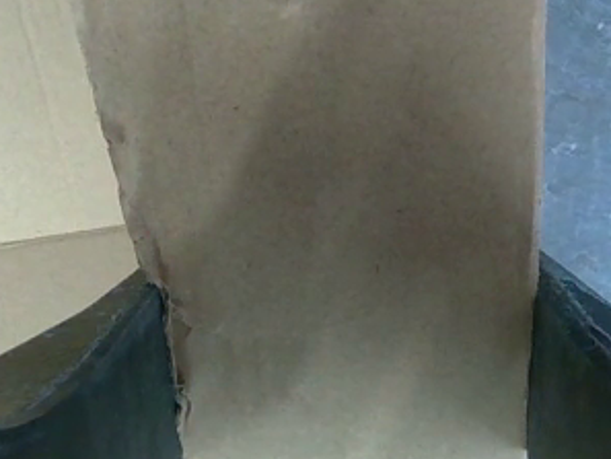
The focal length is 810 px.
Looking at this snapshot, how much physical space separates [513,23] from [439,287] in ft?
0.133

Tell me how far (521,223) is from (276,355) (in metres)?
0.042

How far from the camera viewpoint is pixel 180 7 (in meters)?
0.102

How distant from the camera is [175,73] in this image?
106 mm

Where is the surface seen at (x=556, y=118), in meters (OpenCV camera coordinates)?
(0.098, -0.043, 0.306)

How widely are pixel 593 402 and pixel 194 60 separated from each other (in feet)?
0.212

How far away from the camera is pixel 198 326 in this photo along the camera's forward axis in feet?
0.408

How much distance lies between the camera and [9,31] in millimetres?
264

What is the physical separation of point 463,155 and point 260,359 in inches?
1.75

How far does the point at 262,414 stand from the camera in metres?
0.130

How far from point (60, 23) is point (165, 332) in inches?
6.94

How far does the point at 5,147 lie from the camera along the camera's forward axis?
0.929ft

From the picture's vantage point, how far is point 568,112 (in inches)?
12.03

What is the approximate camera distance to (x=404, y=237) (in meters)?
0.116

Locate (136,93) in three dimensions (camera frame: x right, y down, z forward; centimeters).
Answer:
(-2.2, -1.8, 10.8)

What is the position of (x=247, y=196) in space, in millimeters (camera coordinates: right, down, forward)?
(-8, -5, 114)

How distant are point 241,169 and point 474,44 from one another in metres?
0.036

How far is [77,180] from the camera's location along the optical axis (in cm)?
29.2
